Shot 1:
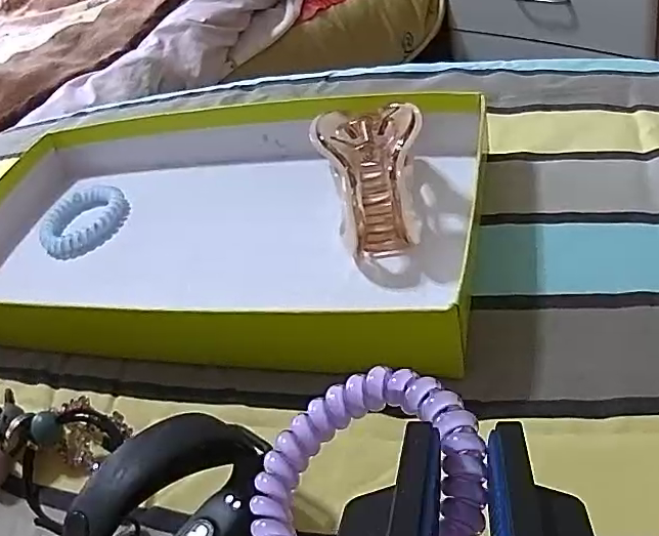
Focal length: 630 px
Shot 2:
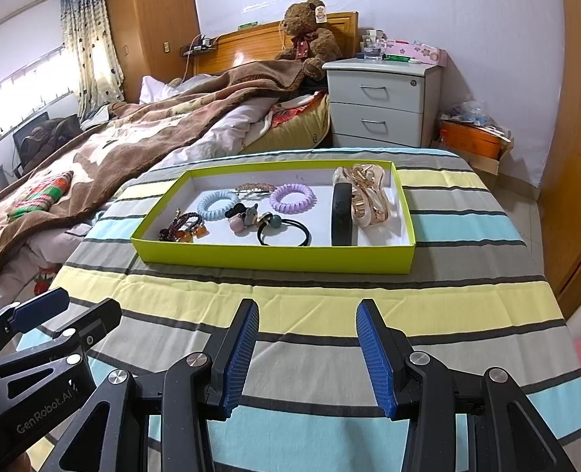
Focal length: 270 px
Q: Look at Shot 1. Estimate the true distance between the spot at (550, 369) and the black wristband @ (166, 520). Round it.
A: Roughly 0.14m
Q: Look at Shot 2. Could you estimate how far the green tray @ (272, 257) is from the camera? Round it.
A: Roughly 0.23m
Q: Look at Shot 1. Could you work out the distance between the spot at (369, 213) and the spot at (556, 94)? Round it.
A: Roughly 0.17m
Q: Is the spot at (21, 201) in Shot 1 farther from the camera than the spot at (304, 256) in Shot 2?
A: Yes
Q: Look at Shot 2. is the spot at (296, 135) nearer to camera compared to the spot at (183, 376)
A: No
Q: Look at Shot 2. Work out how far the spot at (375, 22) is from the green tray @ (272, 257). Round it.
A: Roughly 1.45m
